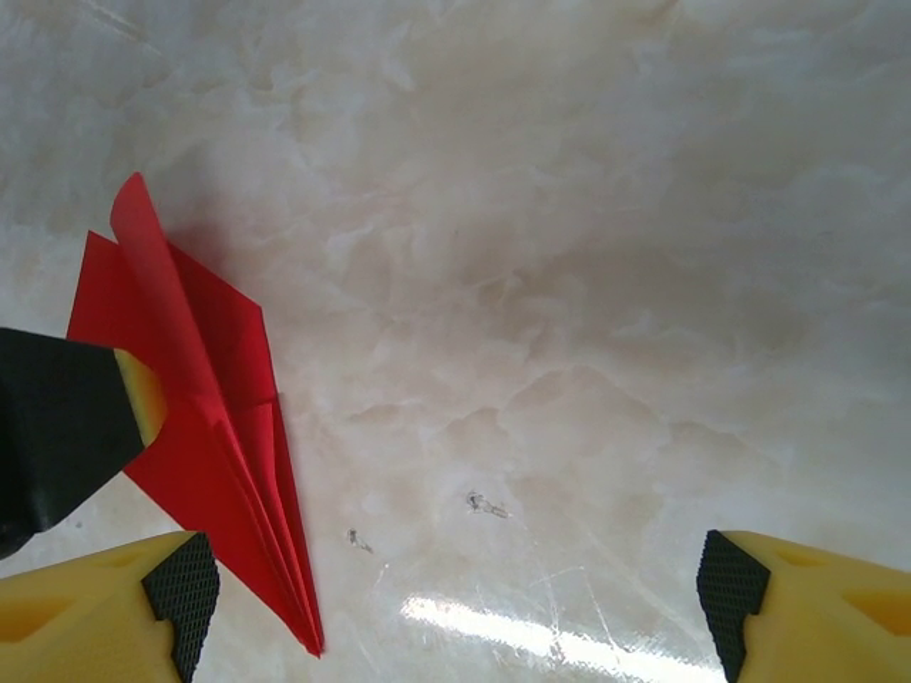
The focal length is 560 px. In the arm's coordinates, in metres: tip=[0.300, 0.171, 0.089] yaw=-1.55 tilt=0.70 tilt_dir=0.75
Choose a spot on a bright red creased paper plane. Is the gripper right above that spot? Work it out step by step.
Bright red creased paper plane: pixel (217, 466)
Spot straight below the gripper: (591, 479)
Error right in the picture ≈ -0.152 m
Error up in the picture ≈ -0.007 m (measured in the arm's xy plane; from this camera angle, the point appears above the landing spot)
Picture right, in the arm's axes = (cos(yaw), sin(yaw)) = (cos(-1.55), sin(-1.55)) = (0.021, -1.000)
Picture up, in the arm's axes = (-sin(yaw), cos(yaw)) = (1.000, 0.021)
Move = error right * picture right + error up * picture up = -0.152 * (0.021, -1.000) + (-0.007) * (1.000, 0.021) = (-0.010, 0.152) m
Goal = tip + move = (0.300, 0.171) + (-0.010, 0.152) = (0.290, 0.323) m
Length of the move = sqrt((-0.010)^2 + 0.152^2) = 0.152 m
Lined up (within 0.02 m)? 0.152 >= 0.02, so no
